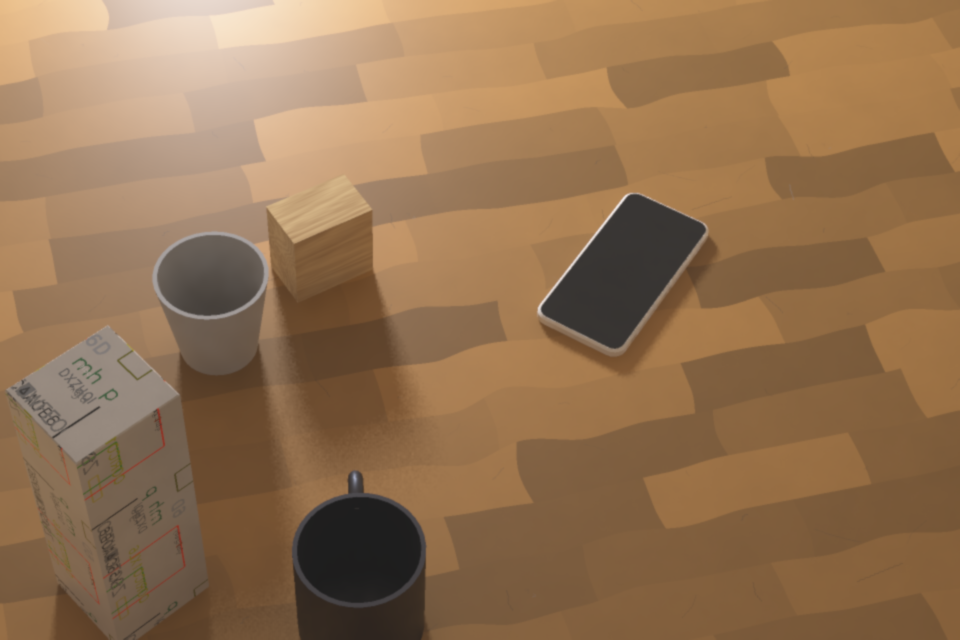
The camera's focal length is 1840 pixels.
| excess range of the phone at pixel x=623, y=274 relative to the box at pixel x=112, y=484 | 33 centimetres. |
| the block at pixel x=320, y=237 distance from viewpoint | 131 centimetres. |
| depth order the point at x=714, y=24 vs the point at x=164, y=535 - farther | The point at x=714, y=24. |
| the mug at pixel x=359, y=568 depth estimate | 121 centimetres. |
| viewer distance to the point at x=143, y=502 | 108 centimetres. |
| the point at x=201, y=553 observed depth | 117 centimetres. |
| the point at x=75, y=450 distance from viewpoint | 101 centimetres. |
